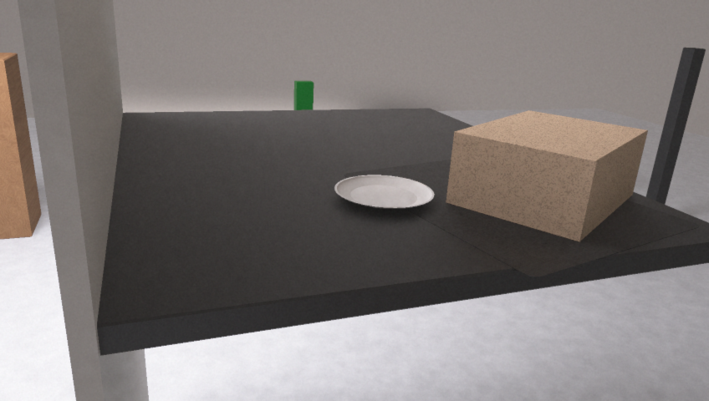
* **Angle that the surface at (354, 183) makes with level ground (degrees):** 21
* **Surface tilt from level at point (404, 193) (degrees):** 1
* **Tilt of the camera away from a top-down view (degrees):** 70
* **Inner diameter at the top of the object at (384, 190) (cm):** 12.8
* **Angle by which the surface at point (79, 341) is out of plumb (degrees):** 0
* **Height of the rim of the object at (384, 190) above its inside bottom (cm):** 0.8
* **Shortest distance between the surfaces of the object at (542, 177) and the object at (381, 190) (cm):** 1.7
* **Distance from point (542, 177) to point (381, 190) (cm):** 21.7
